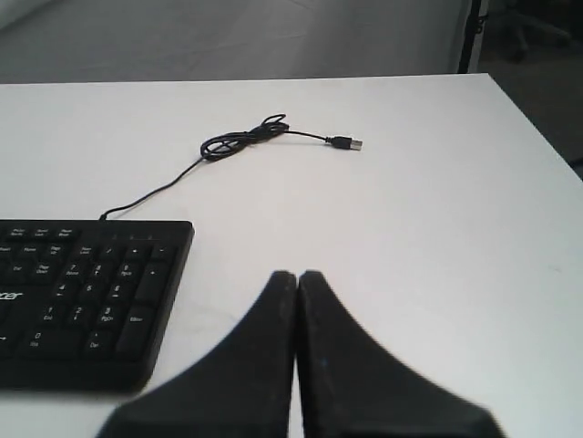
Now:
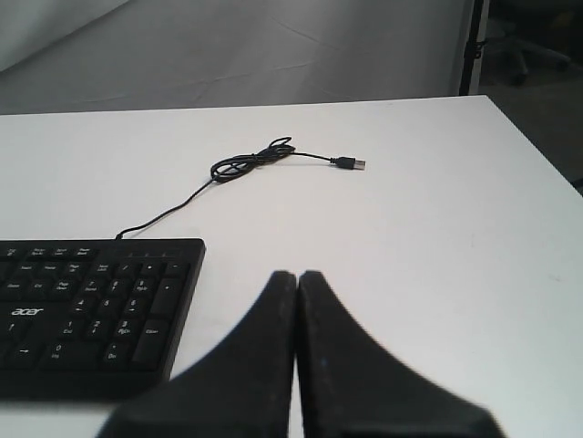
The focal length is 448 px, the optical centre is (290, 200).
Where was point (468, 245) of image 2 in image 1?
[465, 231]
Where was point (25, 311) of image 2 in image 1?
[3, 295]
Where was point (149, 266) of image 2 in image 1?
[134, 250]
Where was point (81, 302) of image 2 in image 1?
[62, 287]
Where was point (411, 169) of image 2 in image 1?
[408, 150]
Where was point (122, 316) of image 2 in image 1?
[105, 302]
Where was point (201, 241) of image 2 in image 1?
[190, 224]
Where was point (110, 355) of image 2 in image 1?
[92, 344]
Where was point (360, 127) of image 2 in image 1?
[357, 104]
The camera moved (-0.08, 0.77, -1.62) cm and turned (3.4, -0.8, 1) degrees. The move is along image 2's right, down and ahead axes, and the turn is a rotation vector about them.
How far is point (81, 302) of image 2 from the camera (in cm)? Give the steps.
In image 1: (62, 287)
Lens distortion: small
Corrected for the turn = (62, 287) rotated by (-3.4, 0.8, -1) degrees = (69, 318)
Shift in y = 318 − 302 = 16 px
Pixels from centre = 318 − 200 = 118 px
Depth = (focal length × move down − pixels from centre × move ahead) / shift = (448 × 0.77 − 118 × (-1.62)) / 16 = (344.96 − (-191.16)) / 16 = 536.12 / 16 = 33.5 cm
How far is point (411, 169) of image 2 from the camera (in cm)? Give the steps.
In image 1: (408, 150)
Lens distortion: small
Corrected for the turn = (408, 150) rotated by (-3.4, 0.8, -1) degrees = (413, 175)
Shift in y = 175 − 169 = 6 px, too small to triangulate
Depth by eye ≈ 51.3 cm
